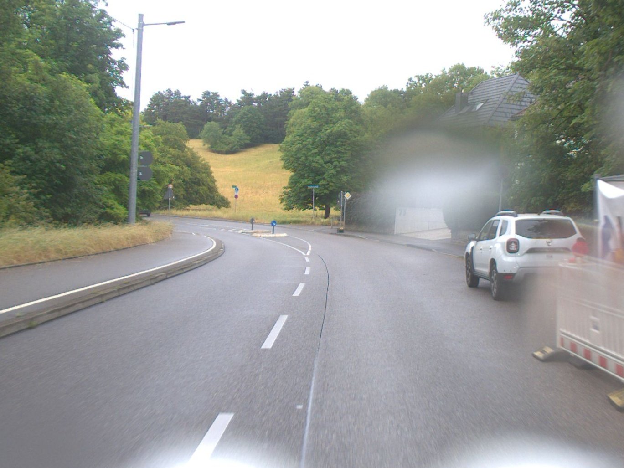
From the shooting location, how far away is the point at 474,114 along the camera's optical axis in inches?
2178

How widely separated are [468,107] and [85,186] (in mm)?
36917

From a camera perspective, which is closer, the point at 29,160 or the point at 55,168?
the point at 55,168

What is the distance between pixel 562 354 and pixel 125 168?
99.6 feet

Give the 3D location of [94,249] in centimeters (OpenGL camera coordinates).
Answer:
(-662, -42, -2297)

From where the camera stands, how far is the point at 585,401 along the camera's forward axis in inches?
244

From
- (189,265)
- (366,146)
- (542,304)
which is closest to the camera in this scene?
(542,304)

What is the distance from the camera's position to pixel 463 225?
38627mm

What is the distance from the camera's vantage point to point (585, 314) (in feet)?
24.7

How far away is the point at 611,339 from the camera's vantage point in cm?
685

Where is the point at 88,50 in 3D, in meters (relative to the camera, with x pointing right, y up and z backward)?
(-14.22, 11.16, -47.95)

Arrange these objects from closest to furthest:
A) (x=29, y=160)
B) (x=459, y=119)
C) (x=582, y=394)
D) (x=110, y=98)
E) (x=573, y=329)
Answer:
(x=582, y=394)
(x=573, y=329)
(x=29, y=160)
(x=110, y=98)
(x=459, y=119)

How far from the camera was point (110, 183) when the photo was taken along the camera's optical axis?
3499 centimetres

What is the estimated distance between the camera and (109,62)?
165ft

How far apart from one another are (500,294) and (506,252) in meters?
0.86

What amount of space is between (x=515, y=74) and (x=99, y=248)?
43.1 ft

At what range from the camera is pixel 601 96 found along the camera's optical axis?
548 inches

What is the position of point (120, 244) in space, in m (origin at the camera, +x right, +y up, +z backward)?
(-6.73, -0.35, -26.50)

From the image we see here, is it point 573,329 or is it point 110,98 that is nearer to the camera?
point 573,329

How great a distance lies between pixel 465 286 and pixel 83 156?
1724 centimetres

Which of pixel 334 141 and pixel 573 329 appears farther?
pixel 334 141

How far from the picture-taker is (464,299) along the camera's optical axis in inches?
557

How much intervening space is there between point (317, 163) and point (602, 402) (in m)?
71.0
